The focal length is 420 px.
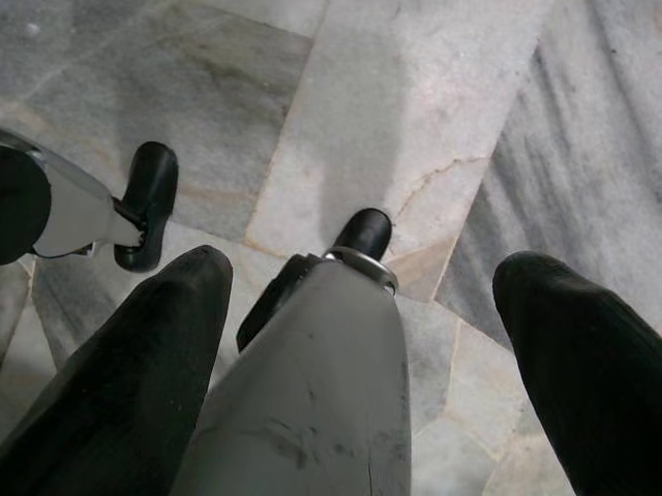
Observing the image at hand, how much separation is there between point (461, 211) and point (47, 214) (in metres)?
0.494

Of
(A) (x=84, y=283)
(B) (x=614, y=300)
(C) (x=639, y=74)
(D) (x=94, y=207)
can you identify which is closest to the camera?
(B) (x=614, y=300)

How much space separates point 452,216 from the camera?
60.1 cm

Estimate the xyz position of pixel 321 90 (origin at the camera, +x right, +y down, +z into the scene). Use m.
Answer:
(-0.011, -0.217, 0.585)

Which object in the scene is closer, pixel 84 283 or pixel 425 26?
pixel 425 26

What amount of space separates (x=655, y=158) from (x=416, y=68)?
1.171ft

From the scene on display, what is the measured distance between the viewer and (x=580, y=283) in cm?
7.8

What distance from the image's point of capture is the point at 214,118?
60.1 centimetres

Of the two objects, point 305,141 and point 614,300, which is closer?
point 614,300

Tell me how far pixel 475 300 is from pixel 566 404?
1.884 feet

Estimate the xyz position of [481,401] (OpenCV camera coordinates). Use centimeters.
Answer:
(23.1, 23.7, 63.5)

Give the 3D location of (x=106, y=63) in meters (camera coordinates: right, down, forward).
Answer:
(-0.320, -0.262, 0.599)

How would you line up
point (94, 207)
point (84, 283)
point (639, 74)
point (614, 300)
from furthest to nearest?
point (84, 283), point (639, 74), point (94, 207), point (614, 300)

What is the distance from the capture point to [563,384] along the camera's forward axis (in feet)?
0.238

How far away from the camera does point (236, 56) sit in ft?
1.927

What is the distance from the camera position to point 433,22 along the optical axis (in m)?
0.567

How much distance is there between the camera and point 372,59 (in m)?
0.576

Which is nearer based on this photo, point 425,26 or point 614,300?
point 614,300

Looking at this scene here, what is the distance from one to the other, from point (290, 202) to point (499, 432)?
0.474 metres

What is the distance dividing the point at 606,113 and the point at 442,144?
229 millimetres

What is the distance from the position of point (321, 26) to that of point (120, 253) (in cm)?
41.4

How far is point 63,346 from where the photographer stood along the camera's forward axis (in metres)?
0.670

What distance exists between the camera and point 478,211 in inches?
23.59
